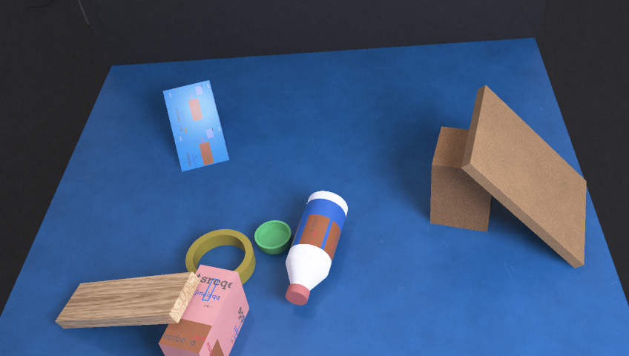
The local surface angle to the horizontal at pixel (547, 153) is 45°.
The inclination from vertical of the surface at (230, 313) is 0°.
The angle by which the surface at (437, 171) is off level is 90°.
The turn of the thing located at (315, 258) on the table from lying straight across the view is 75°.
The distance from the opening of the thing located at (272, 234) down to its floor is 14 mm.
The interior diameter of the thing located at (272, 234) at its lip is 47 mm.
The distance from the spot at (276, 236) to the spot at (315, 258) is 119 mm.
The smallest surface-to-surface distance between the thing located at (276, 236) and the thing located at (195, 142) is 181 mm.
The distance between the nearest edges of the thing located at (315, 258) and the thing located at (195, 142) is 201 mm.
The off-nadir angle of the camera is 45°.
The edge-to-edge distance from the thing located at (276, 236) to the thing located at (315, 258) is 14 mm.
